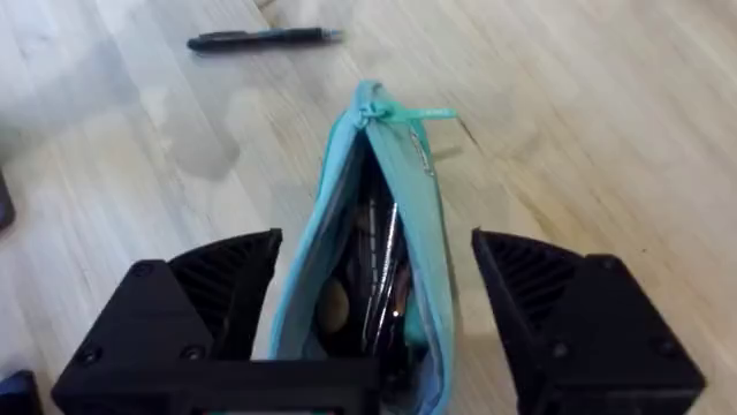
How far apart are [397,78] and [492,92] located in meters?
0.079

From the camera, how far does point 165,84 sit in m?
0.395

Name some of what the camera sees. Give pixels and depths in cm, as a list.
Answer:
- bag (409, 219): 23.1 cm

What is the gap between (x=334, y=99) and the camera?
36.5 centimetres

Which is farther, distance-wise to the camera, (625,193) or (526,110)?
(526,110)

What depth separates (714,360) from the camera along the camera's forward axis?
283 mm

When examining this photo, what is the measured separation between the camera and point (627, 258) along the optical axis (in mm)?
303

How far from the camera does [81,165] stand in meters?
0.388

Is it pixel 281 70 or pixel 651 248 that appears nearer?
pixel 651 248

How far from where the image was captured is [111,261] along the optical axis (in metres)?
0.362

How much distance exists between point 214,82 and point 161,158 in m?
0.084

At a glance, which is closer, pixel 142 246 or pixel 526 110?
pixel 526 110

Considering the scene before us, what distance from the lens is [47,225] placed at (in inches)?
14.93

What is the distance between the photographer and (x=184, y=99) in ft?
1.272

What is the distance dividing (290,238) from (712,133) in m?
0.331

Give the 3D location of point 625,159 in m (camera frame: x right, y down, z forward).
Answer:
(0.191, -0.031, 0.318)

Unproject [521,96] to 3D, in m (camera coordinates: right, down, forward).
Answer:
(0.119, -0.085, 0.340)

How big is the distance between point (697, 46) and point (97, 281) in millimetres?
525
